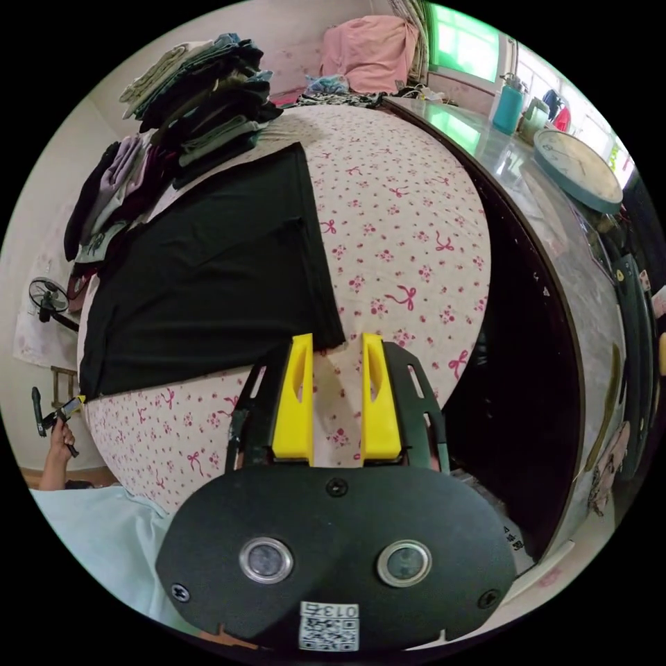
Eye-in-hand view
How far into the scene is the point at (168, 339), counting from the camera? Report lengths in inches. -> 8.2 inches
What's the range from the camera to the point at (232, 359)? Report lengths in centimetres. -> 18.6 centimetres
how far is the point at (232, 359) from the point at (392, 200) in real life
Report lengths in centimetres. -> 27.2 centimetres
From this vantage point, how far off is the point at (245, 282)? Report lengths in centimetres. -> 20.7 centimetres
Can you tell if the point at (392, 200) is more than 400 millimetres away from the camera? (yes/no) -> no
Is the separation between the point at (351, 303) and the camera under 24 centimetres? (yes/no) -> yes
